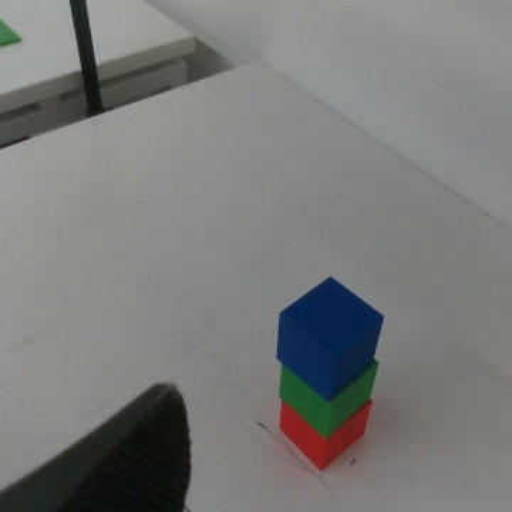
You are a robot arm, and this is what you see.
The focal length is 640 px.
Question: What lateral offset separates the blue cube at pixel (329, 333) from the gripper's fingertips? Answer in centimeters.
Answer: left: 2.1 cm

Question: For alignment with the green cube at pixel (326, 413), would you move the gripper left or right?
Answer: left

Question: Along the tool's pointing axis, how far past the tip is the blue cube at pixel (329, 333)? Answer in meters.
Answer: around 0.266 m

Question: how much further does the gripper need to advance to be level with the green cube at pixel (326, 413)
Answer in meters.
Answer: around 0.278 m

